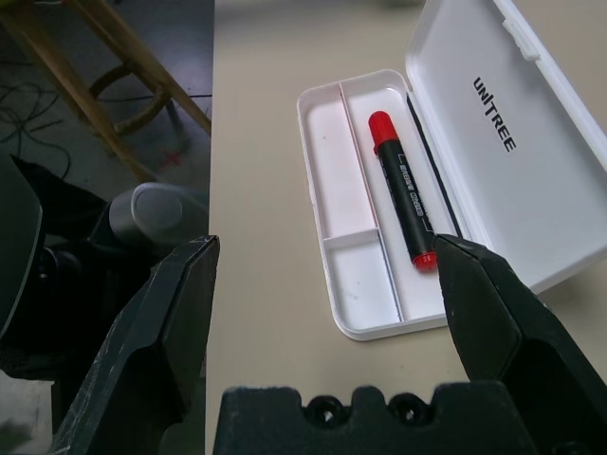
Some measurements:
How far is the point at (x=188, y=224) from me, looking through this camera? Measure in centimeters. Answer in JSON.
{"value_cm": 46.3}
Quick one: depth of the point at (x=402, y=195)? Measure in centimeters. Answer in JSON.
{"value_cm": 24.0}
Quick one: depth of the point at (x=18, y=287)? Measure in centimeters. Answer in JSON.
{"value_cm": 25.4}
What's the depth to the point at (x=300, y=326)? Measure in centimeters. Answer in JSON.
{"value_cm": 22.9}
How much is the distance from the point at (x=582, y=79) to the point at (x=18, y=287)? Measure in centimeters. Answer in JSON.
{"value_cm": 41.8}
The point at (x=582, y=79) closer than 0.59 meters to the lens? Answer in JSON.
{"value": true}
